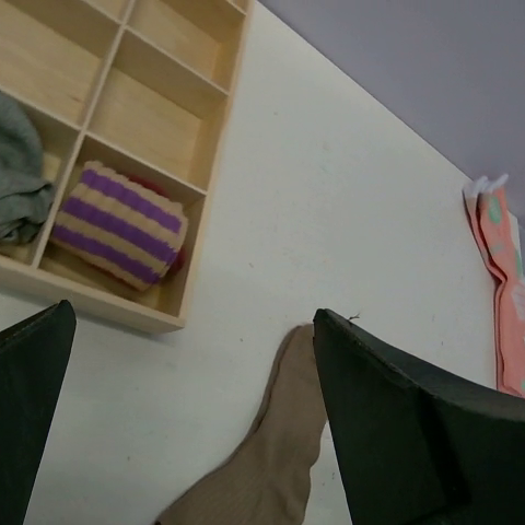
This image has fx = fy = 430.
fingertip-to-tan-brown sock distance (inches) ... 11.3
